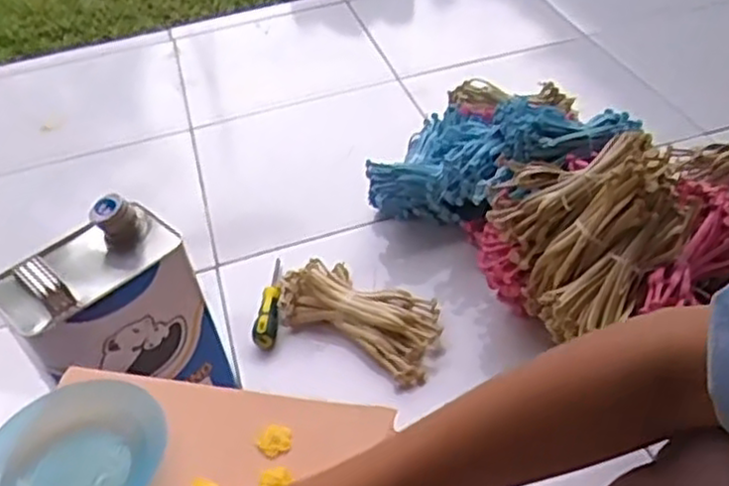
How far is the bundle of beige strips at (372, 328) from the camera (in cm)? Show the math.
Edges: (280, 281), (437, 343)
Physical size ≈ 21.2 cm
Size in the image = √((437 - 280)² + (343 - 281)²) = 169 px
Focal length ≈ 740 px
Depth = focal length × physical size / size in the image = 740 × 21.2 / 169 = 92.8 cm
